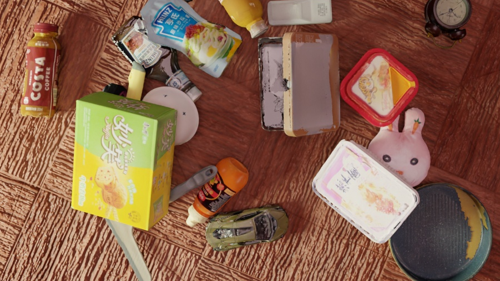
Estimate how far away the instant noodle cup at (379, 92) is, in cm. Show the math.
Opposite edges: (400, 62), (358, 113)
Physical span ≈ 12.2 cm
Span in pixels = √((400 - 358)² + (113 - 62)²) = 66 px
Focal length ≈ 510 px
Depth = focal length · physical span / span in pixels = 510 · 12.2 / 66 = 94.3 cm
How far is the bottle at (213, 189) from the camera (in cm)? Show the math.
Opposite edges: (240, 162), (189, 226)
Physical span ≈ 15.4 cm
Span in pixels = √((240 - 189)² + (226 - 162)²) = 82 px
Depth = focal length · physical span / span in pixels = 510 · 15.4 / 82 = 95.8 cm
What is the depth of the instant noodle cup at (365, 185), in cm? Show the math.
Opposite edges: (327, 158), (404, 221)
Physical span ≈ 18.3 cm
Span in pixels = √((404 - 327)² + (221 - 158)²) = 99 px
Depth = focal length · physical span / span in pixels = 510 · 18.3 / 99 = 94.3 cm
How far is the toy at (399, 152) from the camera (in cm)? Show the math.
Opposite edges: (380, 127), (429, 169)
Physical span ≈ 12.3 cm
Span in pixels = √((429 - 380)² + (169 - 127)²) = 65 px
Depth = focal length · physical span / span in pixels = 510 · 12.3 / 65 = 96.5 cm
